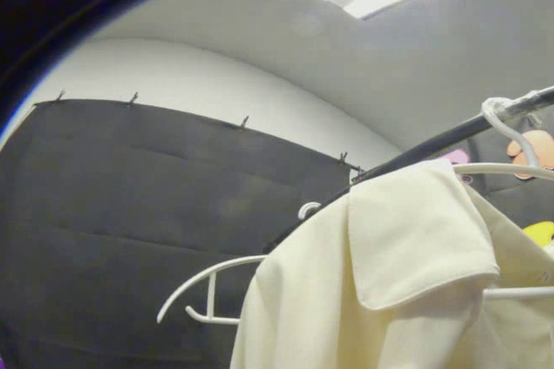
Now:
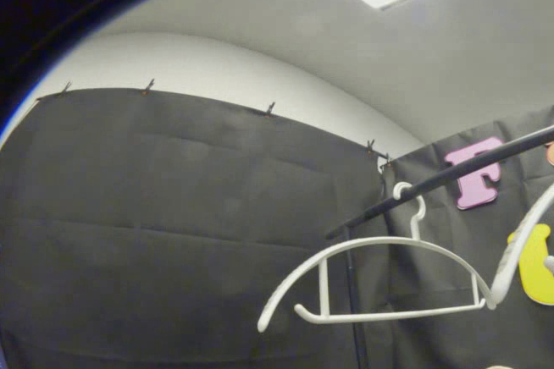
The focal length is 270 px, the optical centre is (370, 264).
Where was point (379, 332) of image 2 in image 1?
hidden
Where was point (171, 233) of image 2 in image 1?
[146, 242]
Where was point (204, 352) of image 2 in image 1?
[169, 350]
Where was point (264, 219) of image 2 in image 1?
[230, 231]
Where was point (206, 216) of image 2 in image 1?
[177, 227]
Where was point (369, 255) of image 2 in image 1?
hidden
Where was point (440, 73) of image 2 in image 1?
[424, 83]
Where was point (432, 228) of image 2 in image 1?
hidden
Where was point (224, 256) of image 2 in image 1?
[190, 265]
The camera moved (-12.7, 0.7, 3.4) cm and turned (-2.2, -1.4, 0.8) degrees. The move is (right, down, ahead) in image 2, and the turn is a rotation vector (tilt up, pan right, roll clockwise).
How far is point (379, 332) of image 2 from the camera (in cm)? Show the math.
Same point in image 1: hidden, so can't triangulate
Depth ≈ 89.3 cm
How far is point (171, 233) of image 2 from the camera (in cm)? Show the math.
Same point in image 1: (146, 242)
Lens distortion: too large to triangulate
Depth ≈ 60.8 cm
